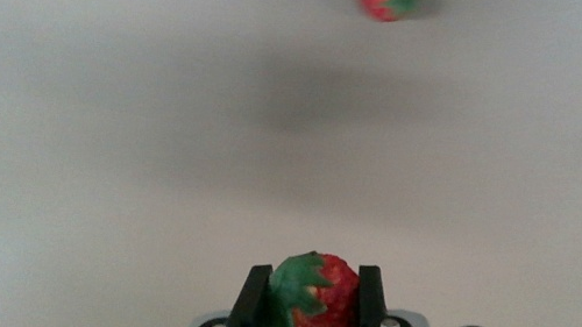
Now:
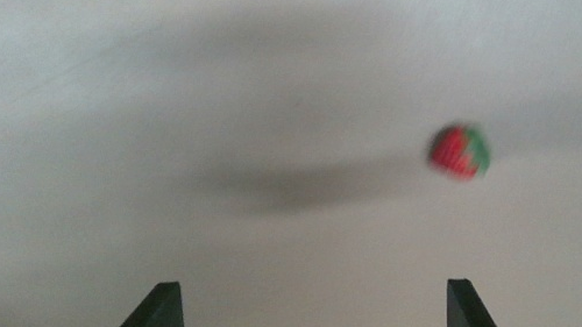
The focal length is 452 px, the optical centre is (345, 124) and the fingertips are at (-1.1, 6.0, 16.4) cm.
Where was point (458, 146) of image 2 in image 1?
out of view
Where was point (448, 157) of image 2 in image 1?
out of view
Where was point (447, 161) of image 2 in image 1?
[364, 2]
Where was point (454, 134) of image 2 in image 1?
out of view
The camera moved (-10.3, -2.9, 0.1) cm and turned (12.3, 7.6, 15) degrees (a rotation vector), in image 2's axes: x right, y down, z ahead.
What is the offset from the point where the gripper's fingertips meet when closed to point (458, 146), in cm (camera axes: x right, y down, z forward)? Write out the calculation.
Same point in image 1: out of view, so can't triangulate
Depth ≈ 27.7 cm
Right of the camera = (x − centre x) × depth / focal length = (458 − 345) × 27.7 / 452 = 6.9 cm
Down from the camera = (y − centre y) × depth / focal length = (146 − 124) × 27.7 / 452 = 1.3 cm
From the fingertips = (right, down, depth) − fingertips = (6.9, 1.3, 27.7) − (-1.1, 6.0, 16.4) = (8.0, -4.7, 11.3) cm
Between the fingers? no
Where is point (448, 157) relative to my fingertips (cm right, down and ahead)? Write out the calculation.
Same point in image 1: out of view, so can't triangulate
Depth ≈ 27.9 cm
Right of the camera = (x − centre x) × depth / focal length = (448 − 345) × 27.9 / 452 = 6.4 cm
Down from the camera = (y − centre y) × depth / focal length = (157 − 124) × 27.9 / 452 = 2.0 cm
From the fingertips = (right, down, depth) − fingertips = (6.4, 2.0, 27.9) − (-1.1, 6.0, 16.4) = (7.5, -4.0, 11.5) cm
Between the fingers? no
